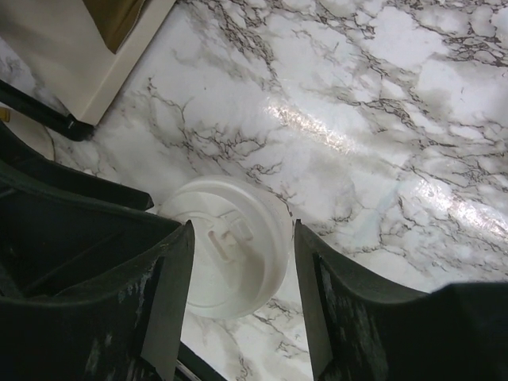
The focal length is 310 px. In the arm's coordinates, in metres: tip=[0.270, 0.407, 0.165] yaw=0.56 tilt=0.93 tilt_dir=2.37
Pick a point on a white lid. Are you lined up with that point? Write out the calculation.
White lid: pixel (242, 224)
Going straight down, the gripper lands at: (262, 227)
Error right in the image ≈ -0.011 m
Error up in the image ≈ 0.001 m
Image right, in the arm's axes = (cos(yaw), sin(yaw)) = (cos(0.56), sin(0.56)) = (0.847, 0.531)
Image up, in the arm's axes = (-sin(yaw), cos(yaw)) = (-0.531, 0.847)
Move = error right · image right + error up · image up = -0.011 · (0.847, 0.531) + 0.001 · (-0.531, 0.847) = (-0.010, -0.005) m
Target = tip + move = (0.270, 0.407) + (-0.010, -0.005) = (0.260, 0.402) m
Distance to move = √((-0.010)² + (-0.005)²) = 0.011 m
Lined up (within 0.02 m)? 0.011 < 0.02, so yes
